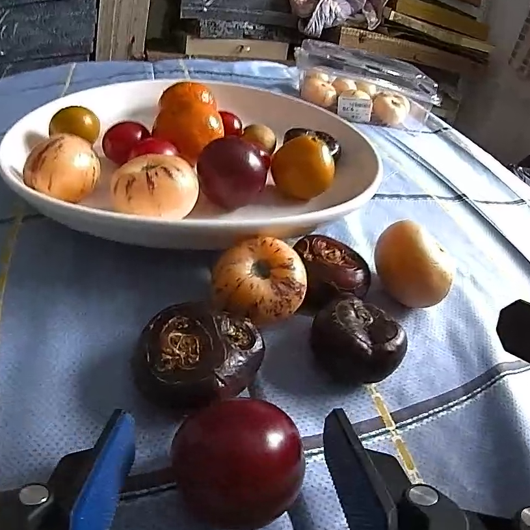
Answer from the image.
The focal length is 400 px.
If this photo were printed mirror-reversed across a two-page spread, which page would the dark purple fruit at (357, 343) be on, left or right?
left

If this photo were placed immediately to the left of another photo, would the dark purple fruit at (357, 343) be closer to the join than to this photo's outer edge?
yes

